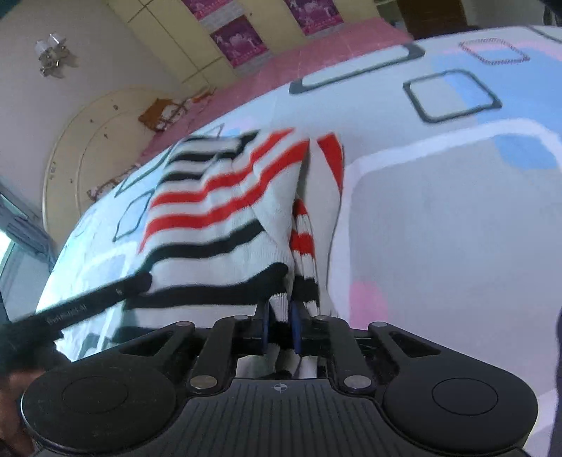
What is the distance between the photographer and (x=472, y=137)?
0.195 metres

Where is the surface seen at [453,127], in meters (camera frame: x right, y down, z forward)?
(0.179, -0.124, 0.214)

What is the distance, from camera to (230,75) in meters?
2.139

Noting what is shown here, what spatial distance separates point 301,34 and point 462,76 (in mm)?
2268

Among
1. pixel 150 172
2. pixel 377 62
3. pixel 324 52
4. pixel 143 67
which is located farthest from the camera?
pixel 143 67

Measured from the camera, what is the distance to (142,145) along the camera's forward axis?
166.8cm

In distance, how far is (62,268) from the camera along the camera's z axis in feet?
2.109

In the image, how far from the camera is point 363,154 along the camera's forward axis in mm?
256

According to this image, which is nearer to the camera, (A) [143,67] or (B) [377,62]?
(B) [377,62]

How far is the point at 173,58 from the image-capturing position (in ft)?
6.306

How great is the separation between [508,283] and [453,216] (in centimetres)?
6.8

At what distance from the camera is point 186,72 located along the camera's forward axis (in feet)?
6.811

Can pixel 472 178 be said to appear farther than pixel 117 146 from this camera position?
No

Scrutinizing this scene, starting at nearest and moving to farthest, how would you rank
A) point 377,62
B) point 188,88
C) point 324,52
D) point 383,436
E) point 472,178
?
point 383,436, point 472,178, point 377,62, point 324,52, point 188,88

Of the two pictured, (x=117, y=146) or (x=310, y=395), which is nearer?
(x=310, y=395)

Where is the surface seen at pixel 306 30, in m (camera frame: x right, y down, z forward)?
(0.207, -1.909, 1.758)

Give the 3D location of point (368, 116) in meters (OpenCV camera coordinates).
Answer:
(0.105, -0.160, 0.286)

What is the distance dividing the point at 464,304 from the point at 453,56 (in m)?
0.400

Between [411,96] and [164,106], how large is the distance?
2080 millimetres

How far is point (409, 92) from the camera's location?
0.274 m

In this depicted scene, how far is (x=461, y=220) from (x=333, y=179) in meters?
0.122

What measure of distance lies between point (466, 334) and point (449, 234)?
0.075 metres

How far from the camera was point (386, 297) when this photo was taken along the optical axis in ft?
0.548
